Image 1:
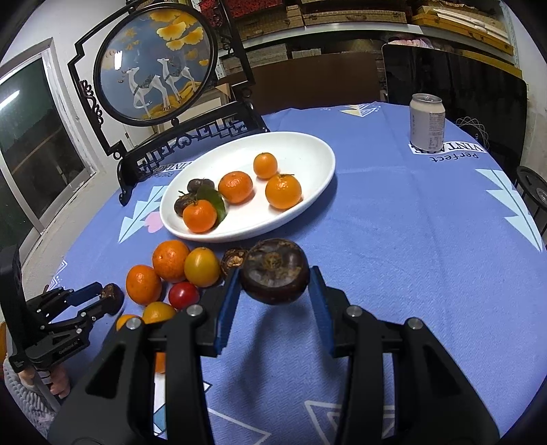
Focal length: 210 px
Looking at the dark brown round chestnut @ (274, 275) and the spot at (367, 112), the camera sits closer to the dark brown round chestnut @ (274, 275).
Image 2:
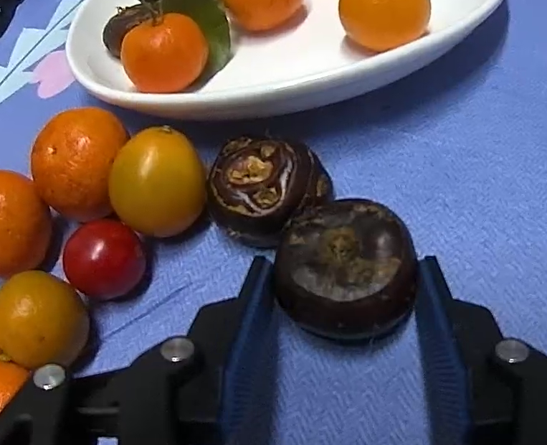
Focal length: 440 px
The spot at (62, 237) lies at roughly 18.3 centimetres from the camera.
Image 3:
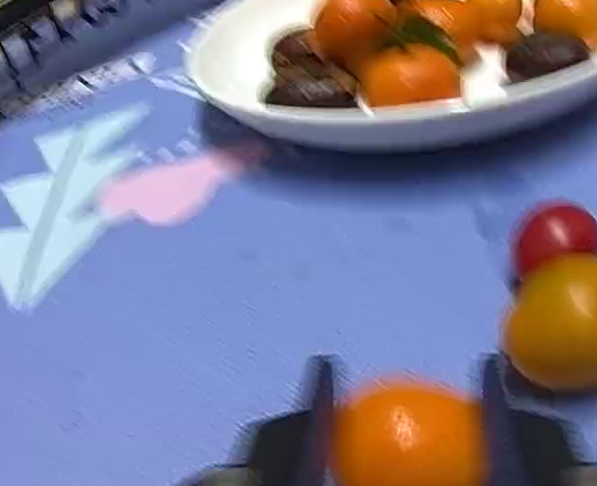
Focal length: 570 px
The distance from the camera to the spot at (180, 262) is 23.2 centimetres.
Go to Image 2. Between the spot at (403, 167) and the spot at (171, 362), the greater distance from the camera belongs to the spot at (403, 167).
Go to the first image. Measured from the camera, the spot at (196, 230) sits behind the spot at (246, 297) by 5.3 centimetres.
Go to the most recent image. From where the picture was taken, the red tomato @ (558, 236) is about 15.8 centimetres away.
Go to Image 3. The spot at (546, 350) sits 13.1 centimetres from the camera.
